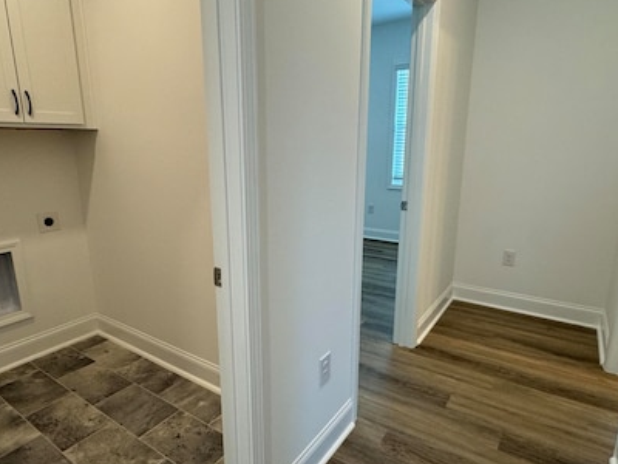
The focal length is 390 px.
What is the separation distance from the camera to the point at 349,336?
1.83 metres

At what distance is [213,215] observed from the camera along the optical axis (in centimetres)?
115

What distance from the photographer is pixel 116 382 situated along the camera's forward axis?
88.2 inches

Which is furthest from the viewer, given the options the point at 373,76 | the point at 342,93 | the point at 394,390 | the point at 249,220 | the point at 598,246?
the point at 373,76

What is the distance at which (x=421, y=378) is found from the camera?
2.39 meters

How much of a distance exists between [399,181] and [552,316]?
8.73 ft

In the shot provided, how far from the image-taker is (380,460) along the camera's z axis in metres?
1.77

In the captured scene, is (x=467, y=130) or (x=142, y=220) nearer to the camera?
(x=142, y=220)

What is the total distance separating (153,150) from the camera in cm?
210

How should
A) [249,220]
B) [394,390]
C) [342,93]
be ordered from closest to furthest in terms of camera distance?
[249,220]
[342,93]
[394,390]

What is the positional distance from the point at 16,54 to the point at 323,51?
1724 millimetres

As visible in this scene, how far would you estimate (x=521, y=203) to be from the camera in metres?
3.15

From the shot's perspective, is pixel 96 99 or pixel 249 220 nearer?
pixel 249 220

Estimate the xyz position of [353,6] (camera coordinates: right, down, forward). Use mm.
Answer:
(157, -837, 1493)

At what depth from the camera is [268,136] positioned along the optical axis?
1162mm

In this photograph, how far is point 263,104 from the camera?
1.12 metres

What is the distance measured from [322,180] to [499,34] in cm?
243

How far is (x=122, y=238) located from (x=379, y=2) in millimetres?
3615

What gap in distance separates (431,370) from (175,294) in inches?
63.7

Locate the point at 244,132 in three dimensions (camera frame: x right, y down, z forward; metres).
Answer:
(-0.18, -0.27, 1.05)

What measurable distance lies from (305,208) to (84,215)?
195 cm

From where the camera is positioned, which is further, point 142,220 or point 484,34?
point 484,34

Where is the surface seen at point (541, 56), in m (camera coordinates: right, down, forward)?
(1.64, -1.25, 2.93)
